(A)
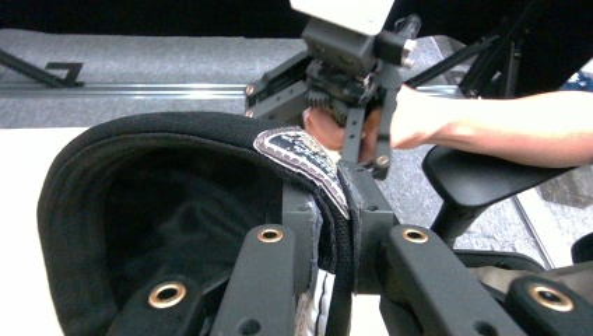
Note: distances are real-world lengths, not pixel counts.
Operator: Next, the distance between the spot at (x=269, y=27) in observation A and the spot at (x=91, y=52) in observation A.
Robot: around 3 ft
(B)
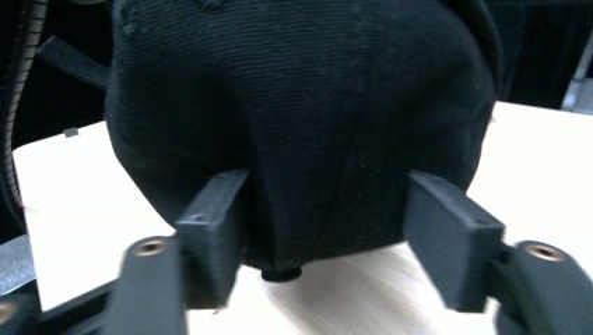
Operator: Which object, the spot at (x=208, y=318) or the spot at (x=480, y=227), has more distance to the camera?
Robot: the spot at (x=208, y=318)
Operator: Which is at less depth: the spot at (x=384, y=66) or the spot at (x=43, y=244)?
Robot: the spot at (x=384, y=66)
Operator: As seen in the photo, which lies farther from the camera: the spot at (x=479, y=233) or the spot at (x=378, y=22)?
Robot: the spot at (x=378, y=22)
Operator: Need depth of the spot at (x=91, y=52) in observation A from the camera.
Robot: around 5 ft
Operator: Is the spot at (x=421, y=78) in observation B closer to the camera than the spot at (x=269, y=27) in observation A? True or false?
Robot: true
